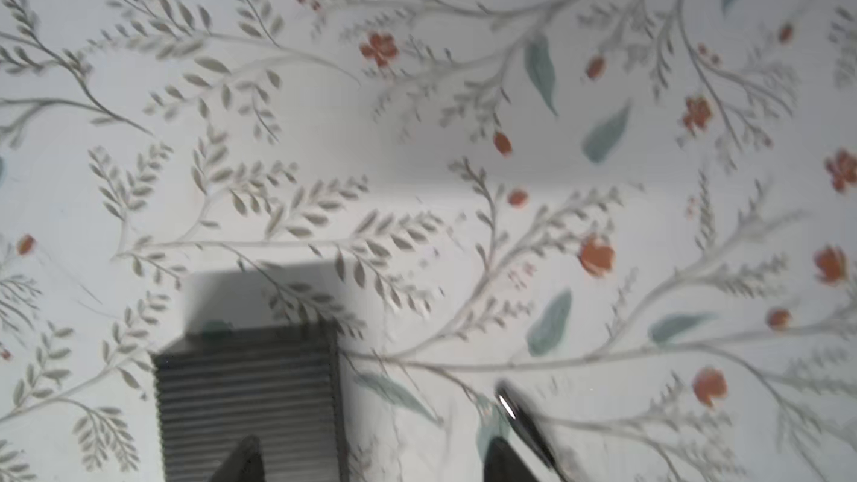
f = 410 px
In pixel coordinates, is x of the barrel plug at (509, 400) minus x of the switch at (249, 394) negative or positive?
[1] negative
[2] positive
[2] positive
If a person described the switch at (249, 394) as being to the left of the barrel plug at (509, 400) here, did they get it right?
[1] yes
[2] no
[1] yes
